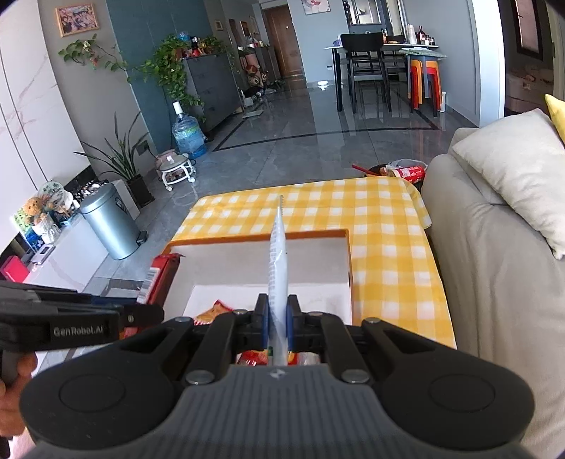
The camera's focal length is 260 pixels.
- more distant: the spot at 176,66 or the spot at 328,430: The spot at 176,66
- depth of the spot at 87,92: 1.37 metres
- the spot at 165,150 camera distance: 2.37 metres
- distance camera to the spot at 407,281: 0.39 metres
